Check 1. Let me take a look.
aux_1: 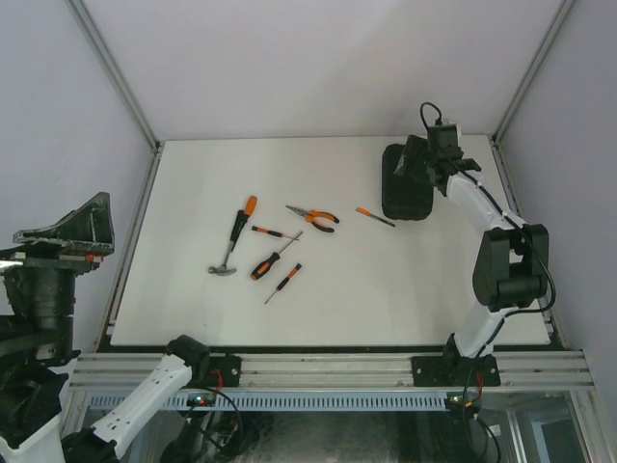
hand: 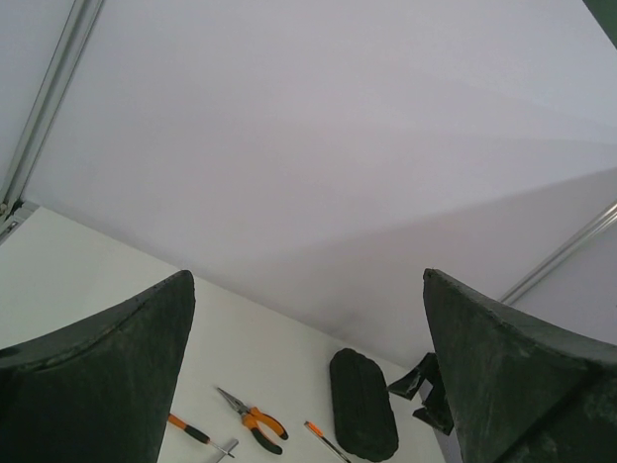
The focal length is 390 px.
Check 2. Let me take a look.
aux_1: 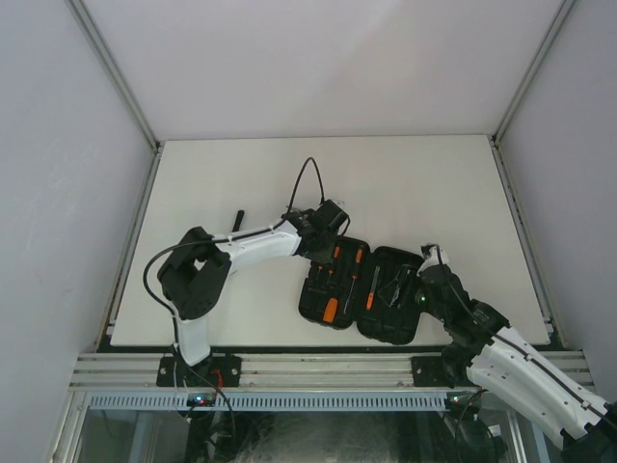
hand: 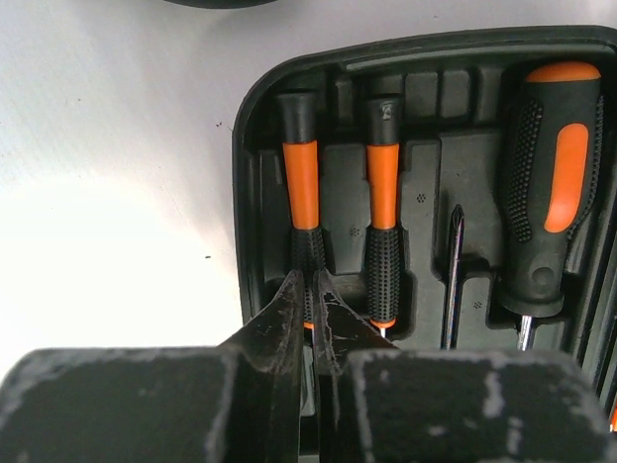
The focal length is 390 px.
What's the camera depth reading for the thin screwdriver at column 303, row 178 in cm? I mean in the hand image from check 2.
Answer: Close to 13.3 cm.
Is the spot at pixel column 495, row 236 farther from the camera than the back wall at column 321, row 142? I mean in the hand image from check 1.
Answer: Yes.
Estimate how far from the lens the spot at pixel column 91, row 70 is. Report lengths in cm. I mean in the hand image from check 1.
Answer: Estimated at 68.4 cm.
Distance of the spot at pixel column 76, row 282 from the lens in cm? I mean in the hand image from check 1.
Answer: The spot at pixel column 76, row 282 sits about 71.5 cm away.
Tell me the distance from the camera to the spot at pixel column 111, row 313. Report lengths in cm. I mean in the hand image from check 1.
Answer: Roughly 10.1 cm from the viewpoint.
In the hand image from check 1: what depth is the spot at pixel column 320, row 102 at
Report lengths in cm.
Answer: About 75.1 cm from the camera.
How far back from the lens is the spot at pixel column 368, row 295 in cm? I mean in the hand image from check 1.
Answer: Somewhere near 104.0 cm.
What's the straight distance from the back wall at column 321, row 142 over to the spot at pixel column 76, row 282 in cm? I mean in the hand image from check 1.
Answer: ~54.0 cm
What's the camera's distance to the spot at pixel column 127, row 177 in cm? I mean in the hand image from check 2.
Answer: 16.3 cm or so.
